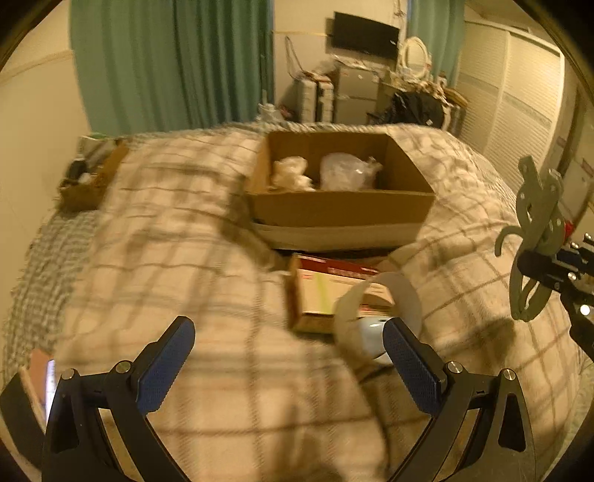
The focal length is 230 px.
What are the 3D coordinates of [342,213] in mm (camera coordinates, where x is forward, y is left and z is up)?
(237, -58, 43)

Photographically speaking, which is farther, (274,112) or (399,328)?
(274,112)

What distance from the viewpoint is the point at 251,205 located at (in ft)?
0.771

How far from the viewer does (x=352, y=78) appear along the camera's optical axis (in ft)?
5.004

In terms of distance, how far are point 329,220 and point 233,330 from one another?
0.499ft

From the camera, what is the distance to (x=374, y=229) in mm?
254

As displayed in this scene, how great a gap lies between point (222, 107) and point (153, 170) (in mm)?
2183

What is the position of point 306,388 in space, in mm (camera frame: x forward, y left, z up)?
(143, -13, -96)

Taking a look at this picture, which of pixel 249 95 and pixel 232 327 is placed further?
pixel 249 95

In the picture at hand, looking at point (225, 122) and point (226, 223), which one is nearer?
point (226, 223)

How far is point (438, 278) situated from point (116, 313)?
312mm

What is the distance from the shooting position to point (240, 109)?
1983 mm

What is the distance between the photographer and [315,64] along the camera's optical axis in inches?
65.40

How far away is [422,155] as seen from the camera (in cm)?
39.6

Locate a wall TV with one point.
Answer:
[366, 35]

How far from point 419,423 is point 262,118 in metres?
1.908

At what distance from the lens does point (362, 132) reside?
333mm

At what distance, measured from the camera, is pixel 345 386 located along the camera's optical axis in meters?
0.145

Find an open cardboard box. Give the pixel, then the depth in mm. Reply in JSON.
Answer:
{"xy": [342, 207], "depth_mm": 231}
